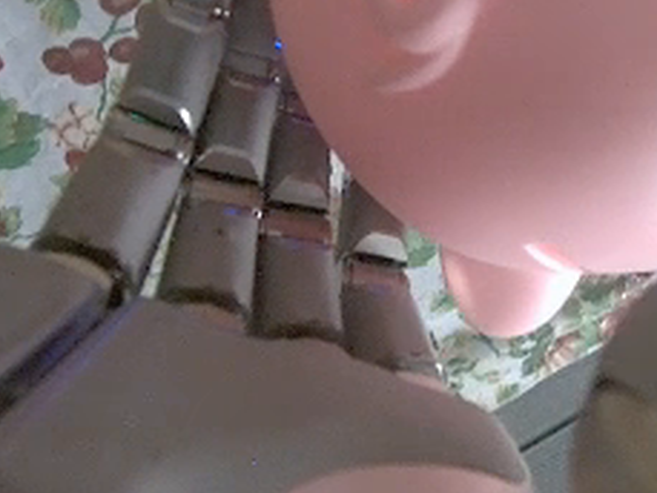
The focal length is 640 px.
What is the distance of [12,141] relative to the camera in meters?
0.648

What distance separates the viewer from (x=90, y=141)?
652 mm

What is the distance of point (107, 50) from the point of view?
24.19 inches

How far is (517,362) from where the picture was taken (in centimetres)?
80.5

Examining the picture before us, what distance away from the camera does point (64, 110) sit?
0.638m

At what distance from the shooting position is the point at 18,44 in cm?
60.7

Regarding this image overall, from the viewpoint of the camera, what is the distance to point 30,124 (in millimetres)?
642
